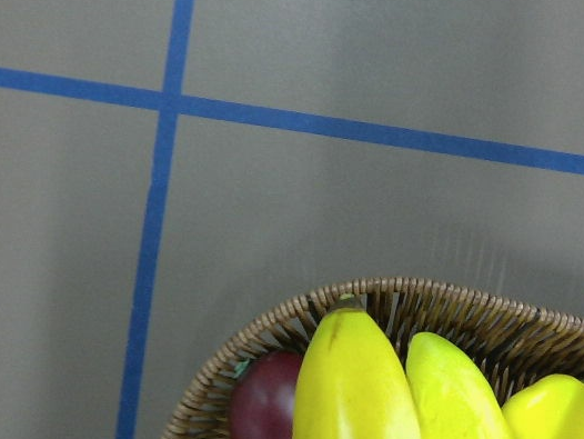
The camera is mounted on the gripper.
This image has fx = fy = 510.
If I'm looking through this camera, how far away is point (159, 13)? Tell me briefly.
Maybe 0.278 m.

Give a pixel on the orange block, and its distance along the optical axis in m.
The camera can't see the orange block from here.

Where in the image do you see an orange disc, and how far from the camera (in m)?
I can't tell, because I don't see any orange disc.

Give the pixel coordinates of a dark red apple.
(264, 410)

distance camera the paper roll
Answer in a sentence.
I don't see a paper roll.

